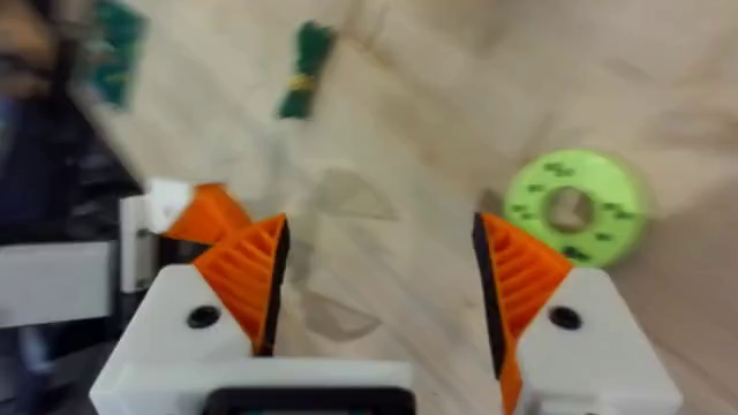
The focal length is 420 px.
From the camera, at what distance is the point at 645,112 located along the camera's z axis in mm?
279

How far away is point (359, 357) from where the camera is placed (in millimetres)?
453

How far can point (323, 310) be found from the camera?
0.478 m

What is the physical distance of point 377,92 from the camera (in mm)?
409

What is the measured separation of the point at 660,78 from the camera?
0.272m

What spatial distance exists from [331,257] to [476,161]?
197 mm

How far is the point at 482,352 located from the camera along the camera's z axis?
368mm

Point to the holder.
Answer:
(307, 69)

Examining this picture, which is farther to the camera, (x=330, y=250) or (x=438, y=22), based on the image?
(x=330, y=250)

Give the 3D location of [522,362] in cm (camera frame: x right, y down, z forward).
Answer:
(3.5, 3.9, 10.1)

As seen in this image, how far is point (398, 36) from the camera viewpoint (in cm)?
38.9

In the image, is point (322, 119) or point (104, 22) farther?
point (104, 22)

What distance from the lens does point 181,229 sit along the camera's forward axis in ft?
1.005

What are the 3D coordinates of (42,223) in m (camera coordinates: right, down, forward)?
(-0.754, 0.050, 0.954)

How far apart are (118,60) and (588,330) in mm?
844

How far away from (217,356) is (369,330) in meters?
0.353

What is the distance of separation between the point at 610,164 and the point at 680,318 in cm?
11.5

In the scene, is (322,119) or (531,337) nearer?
(531,337)
